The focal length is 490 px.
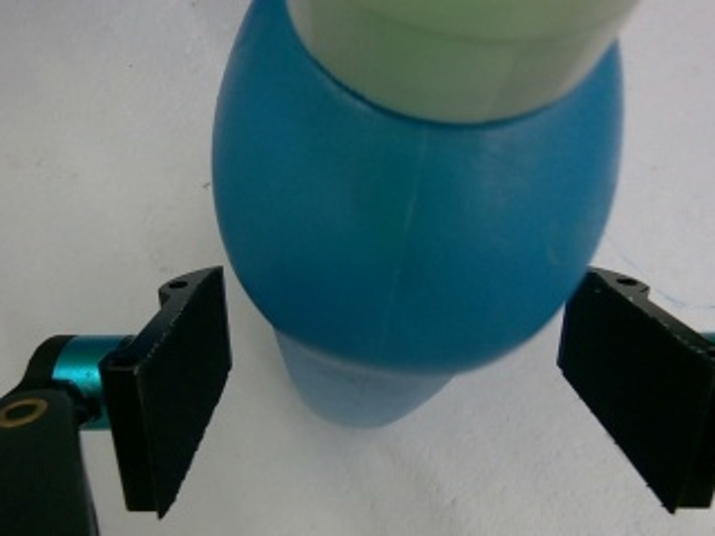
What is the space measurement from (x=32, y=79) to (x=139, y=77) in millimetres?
56

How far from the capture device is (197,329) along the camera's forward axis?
86 mm

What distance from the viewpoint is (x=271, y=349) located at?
0.208 m

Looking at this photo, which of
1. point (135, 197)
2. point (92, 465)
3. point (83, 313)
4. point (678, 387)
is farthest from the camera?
point (135, 197)

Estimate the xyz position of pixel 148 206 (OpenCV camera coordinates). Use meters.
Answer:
(-0.100, -0.029, 0.228)

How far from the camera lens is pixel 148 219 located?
22.6 centimetres

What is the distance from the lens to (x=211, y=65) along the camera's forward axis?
257 mm

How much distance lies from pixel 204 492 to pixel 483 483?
0.362ft

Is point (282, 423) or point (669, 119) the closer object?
point (282, 423)

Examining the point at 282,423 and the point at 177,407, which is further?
the point at 282,423

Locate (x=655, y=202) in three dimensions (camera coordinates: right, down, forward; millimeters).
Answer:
(146, -32, 241)

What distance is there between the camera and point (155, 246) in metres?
0.221

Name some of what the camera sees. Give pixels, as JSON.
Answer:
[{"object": "blue bottle", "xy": [418, 235]}]

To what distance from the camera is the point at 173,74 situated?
25.5 cm

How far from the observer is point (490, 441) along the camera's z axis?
0.652 feet

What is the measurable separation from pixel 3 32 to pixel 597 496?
37.0 cm

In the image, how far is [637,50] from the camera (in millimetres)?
274
